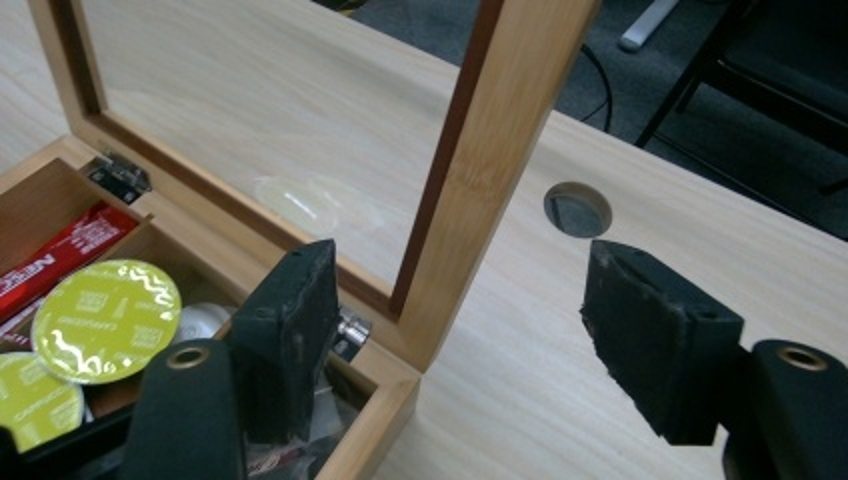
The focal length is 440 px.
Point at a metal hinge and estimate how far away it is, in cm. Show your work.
Position in the image: (119, 175)
Edges: (111, 193), (131, 163)
Size in the image = √((131 − 111)² + (193 − 163)²) = 36 px
True size ≈ 1.8 cm
Depth = focal length × true size ÷ size in the image = 440 × 1.8 ÷ 36 = 22.0 cm
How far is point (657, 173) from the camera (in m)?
0.337
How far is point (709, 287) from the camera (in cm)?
28.7
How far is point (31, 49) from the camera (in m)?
0.372
